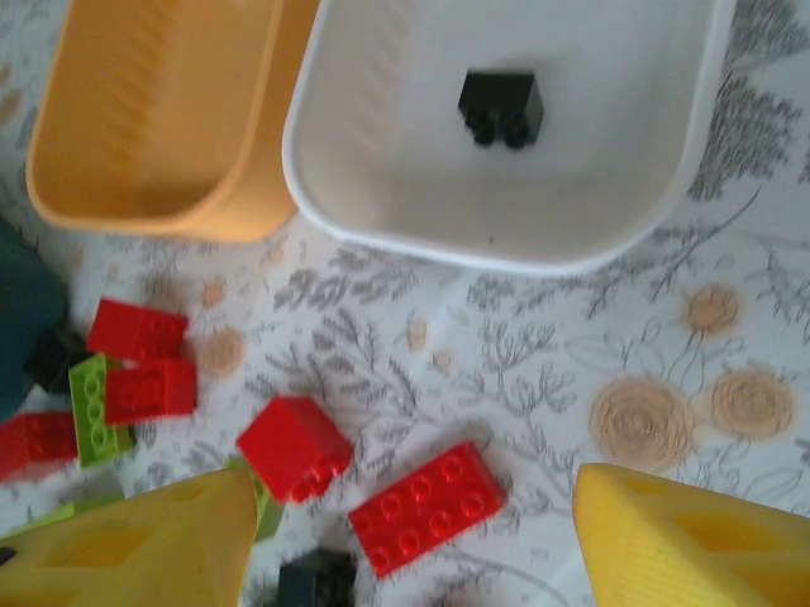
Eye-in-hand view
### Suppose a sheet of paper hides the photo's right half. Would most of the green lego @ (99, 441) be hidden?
no

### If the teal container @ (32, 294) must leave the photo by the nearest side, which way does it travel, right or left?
left

